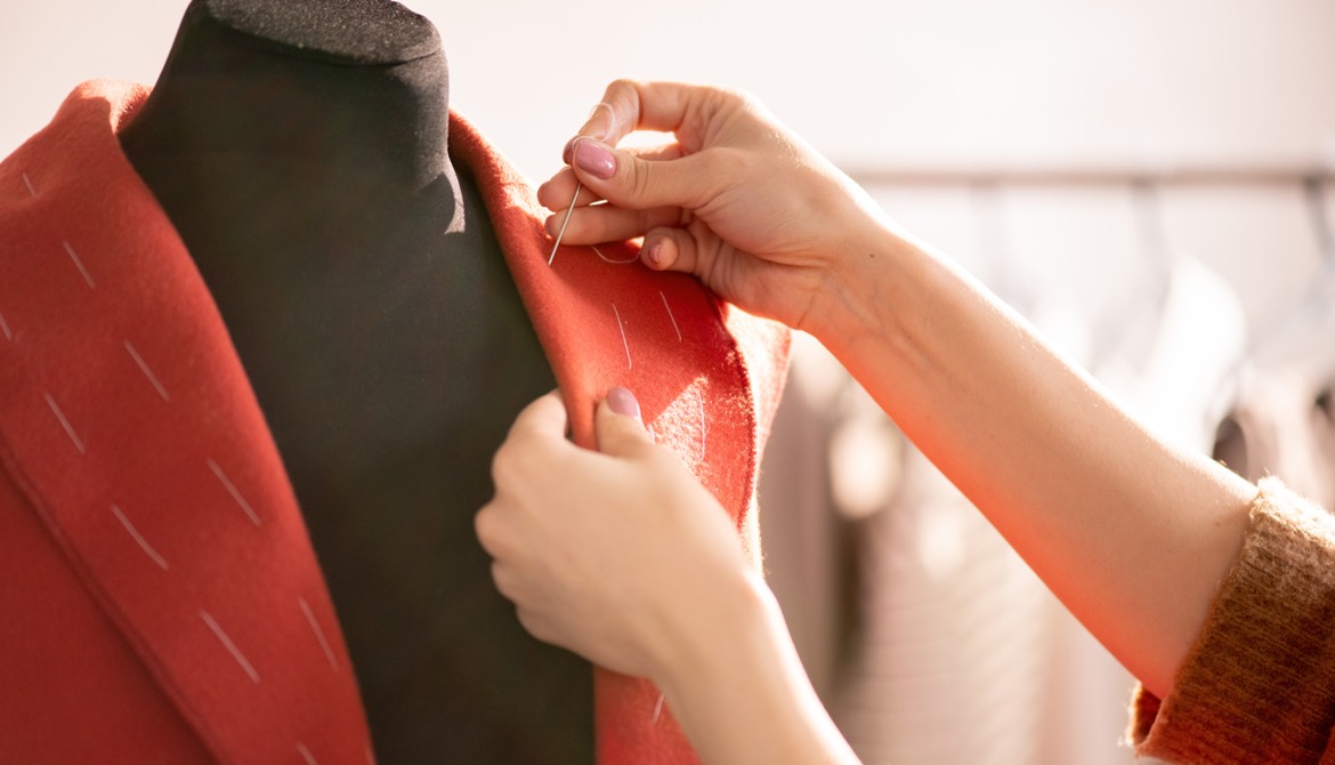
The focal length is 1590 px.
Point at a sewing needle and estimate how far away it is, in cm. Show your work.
Pixel: (565, 222)
Edge pixels: (549, 265), (581, 180)
Span in pixels = √((581 − 549)² + (265 − 180)²) = 91 px
Real span ≈ 3.9 cm
Depth = focal length × real span / span in pixels = 1590 × 3.9 / 91 = 68.1 cm
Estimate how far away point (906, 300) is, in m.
0.730
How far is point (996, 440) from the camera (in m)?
0.722
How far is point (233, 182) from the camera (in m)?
0.620
